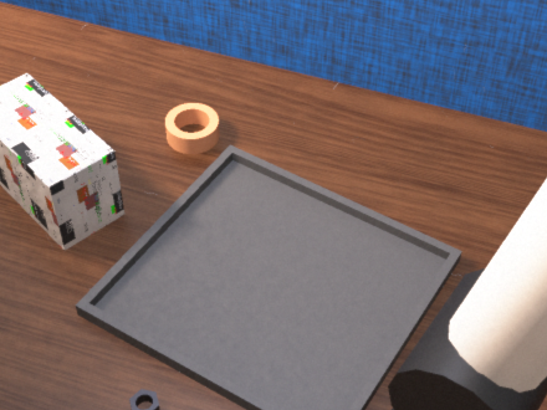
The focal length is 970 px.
Between the box at (46, 159) and the spot at pixel (149, 10), the one more in the foreground is the box at (46, 159).
The box at (46, 159) lies at a distance from the tray at (275, 295) of about 21 cm.
In this image, the depth of the nut at (141, 399) is roughly 71 cm.
By my estimate, the tray at (275, 295) is 77 cm from the camera.
The spot at pixel (83, 237) sits 81 cm from the camera.
The vector from the spot at pixel (482, 11) to the nut at (141, 399) has a length of 66 cm.
The estimated depth of the spot at pixel (37, 86) from the camera is 83 cm.
